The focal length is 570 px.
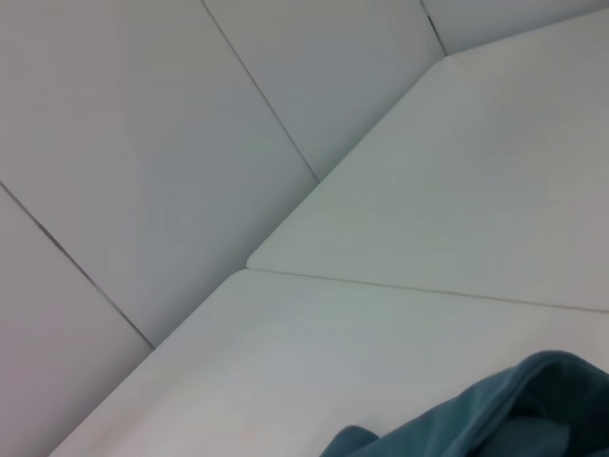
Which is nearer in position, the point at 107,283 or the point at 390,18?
the point at 107,283

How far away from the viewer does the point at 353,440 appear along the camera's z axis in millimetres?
455

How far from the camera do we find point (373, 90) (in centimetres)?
106.6

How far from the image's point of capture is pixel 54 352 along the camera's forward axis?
0.780m

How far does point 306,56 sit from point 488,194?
18.28 inches

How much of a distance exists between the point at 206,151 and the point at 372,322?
0.434m

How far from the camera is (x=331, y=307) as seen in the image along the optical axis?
2.122ft

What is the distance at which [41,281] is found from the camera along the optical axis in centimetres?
76.5

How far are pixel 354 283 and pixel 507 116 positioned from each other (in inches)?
12.70

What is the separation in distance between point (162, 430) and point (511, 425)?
0.417m

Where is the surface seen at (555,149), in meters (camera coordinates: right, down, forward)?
(0.273, -0.090, 0.647)

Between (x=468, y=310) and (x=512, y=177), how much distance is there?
0.206 meters

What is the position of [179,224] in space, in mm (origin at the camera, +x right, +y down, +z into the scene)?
(-197, -11, 870)

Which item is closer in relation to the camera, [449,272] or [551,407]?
[551,407]

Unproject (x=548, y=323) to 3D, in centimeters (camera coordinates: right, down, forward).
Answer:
(18.6, 7.2, 45.4)

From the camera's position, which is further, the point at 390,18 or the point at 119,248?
the point at 390,18

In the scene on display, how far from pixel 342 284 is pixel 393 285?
0.261 ft

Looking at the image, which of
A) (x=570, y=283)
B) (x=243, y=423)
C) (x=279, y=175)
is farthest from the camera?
(x=279, y=175)

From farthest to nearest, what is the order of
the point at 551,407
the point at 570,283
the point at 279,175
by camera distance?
the point at 279,175 → the point at 570,283 → the point at 551,407

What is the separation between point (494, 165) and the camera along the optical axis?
2.277 feet

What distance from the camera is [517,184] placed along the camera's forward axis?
635 mm

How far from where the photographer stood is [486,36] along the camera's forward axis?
104.9 cm

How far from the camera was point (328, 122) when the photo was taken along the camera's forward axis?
1018mm
